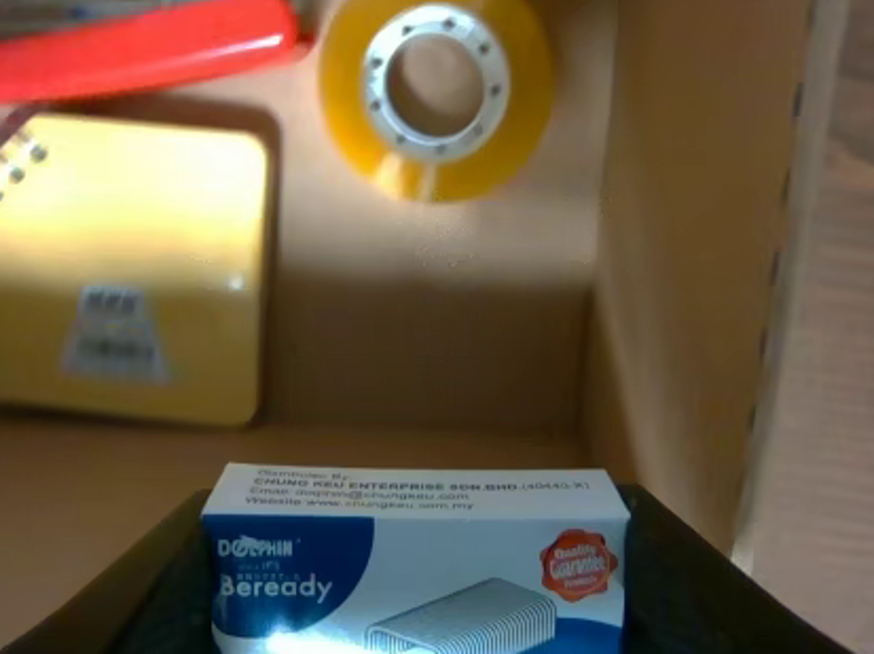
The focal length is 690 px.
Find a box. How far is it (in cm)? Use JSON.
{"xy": [411, 570], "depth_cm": 8.0}
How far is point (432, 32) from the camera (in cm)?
16.7
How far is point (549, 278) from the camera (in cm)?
18.8
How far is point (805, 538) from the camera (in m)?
0.202
